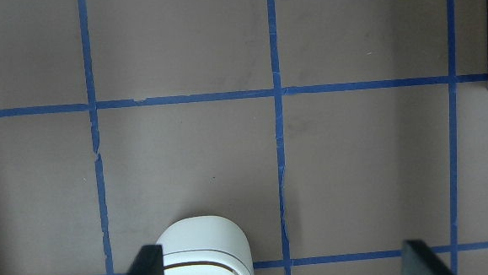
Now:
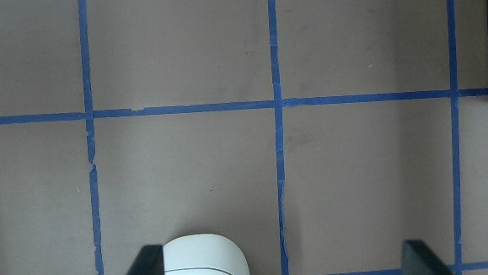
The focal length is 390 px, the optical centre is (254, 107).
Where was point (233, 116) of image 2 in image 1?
[234, 105]
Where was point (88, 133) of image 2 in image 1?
[92, 124]
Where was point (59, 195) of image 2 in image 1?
[66, 184]
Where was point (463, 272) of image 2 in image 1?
[458, 252]
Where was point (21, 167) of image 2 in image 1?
[28, 157]
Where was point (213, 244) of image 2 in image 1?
[215, 226]
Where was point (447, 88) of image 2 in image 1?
[446, 74]
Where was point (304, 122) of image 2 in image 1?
[304, 110]
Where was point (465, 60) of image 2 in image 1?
[464, 46]
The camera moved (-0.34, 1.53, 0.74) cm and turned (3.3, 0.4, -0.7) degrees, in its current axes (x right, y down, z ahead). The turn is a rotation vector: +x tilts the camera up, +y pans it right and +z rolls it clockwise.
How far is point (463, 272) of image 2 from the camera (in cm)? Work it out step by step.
Match in image 1: (458, 252)
Lens distortion: small
With the camera's turn undone = (458, 252) rotated by (-3.3, -0.4, 0.7) degrees = (457, 280)
Shift in y = 280 − 272 = 8 px, too small to triangulate
Depth ≈ 53.2 cm
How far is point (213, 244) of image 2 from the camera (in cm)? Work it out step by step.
Match in image 1: (215, 226)
Lens distortion: small
With the camera's turn undone = (215, 226) rotated by (-3.3, -0.4, 0.7) degrees = (210, 251)
Shift in y = 251 − 244 = 7 px, too small to triangulate
Depth ≈ 46.4 cm
